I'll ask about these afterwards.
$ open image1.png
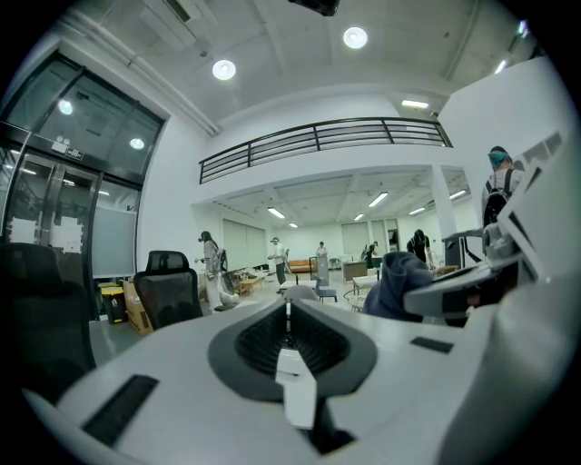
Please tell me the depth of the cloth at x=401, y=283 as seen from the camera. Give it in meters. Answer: 0.12
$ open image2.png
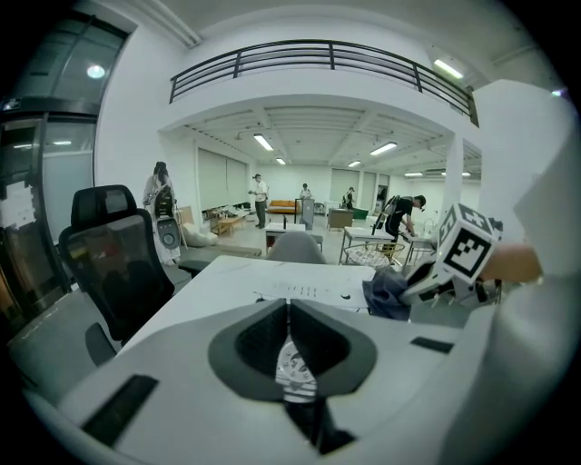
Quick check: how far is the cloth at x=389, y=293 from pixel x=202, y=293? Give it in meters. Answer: 0.49
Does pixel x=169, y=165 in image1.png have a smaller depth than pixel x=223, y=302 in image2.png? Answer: No
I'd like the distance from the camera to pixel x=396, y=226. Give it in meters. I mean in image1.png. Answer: 5.05
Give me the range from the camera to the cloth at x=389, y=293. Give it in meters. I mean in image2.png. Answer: 0.21
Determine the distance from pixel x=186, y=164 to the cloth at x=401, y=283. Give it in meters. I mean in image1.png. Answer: 4.19
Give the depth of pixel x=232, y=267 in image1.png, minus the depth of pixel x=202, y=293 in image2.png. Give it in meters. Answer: 4.10
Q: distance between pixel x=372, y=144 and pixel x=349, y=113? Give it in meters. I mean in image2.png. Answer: 1.86
